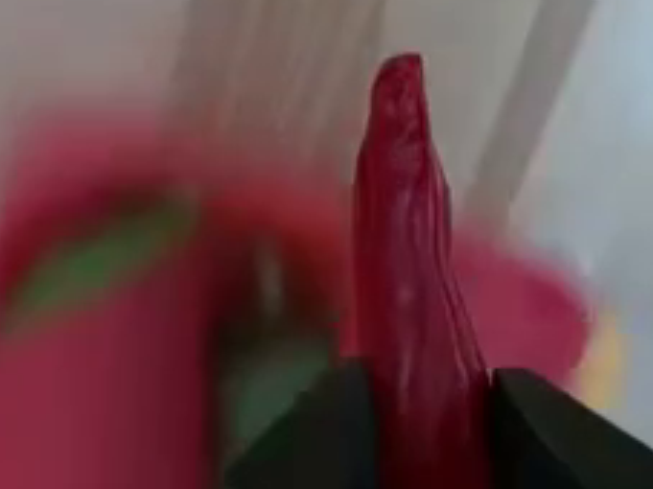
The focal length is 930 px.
Tell me how far into the scene the red chili pepper at (415,395) sits, measured from the camera.
Answer: It's roughly 9.8cm from the lens.
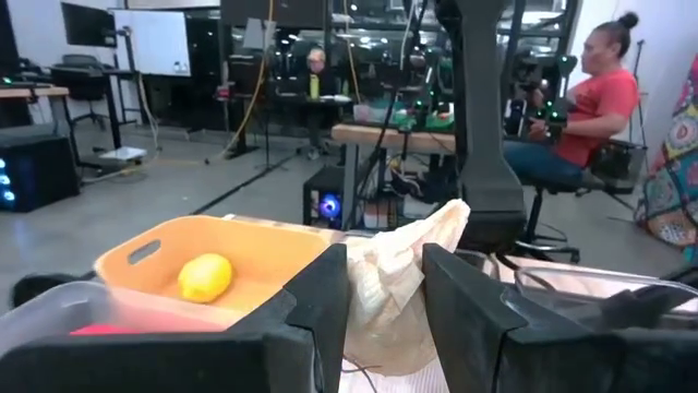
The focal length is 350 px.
Tell me how far into the scene the white garlic at (402,286) sits, measured from the camera.
Answer: It's roughly 9.2cm from the lens.
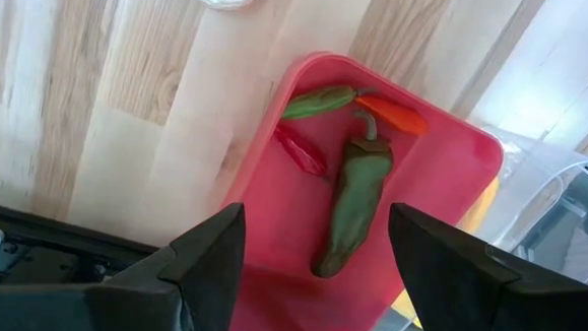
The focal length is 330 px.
Tell me how far into the scene the red basket at (447,180) sits, measured from the camera.
Answer: It's roughly 20.9cm from the lens.
